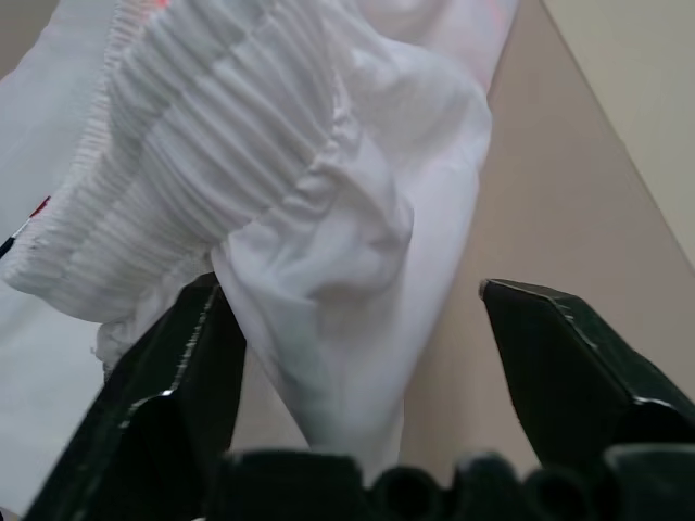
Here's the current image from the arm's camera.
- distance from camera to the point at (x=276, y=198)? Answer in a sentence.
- The depth at the point at (x=276, y=198) is 7.1 cm.
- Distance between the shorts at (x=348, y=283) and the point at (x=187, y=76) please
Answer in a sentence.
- The Euclidean distance from the shorts at (x=348, y=283) to the point at (x=187, y=76) measures 4.1 cm.
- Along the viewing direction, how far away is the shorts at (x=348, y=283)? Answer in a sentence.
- The depth of the shorts at (x=348, y=283) is 7.4 cm.
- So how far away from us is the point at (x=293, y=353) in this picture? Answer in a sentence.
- The point at (x=293, y=353) has a depth from the camera of 7.2 cm.
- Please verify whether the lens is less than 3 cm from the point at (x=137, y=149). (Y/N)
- N
